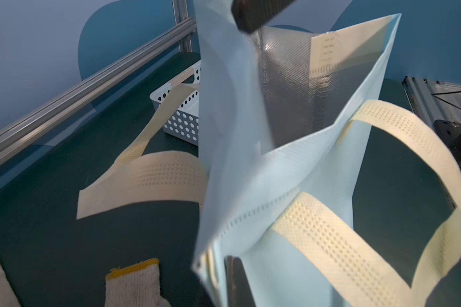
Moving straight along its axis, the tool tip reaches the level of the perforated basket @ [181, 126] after 32.3 centimeters.
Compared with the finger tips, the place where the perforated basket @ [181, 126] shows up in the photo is higher.
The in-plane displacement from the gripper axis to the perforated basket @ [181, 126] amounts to 9.3 centimeters left and 9.0 centimeters down.
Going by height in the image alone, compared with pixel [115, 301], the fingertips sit higher.
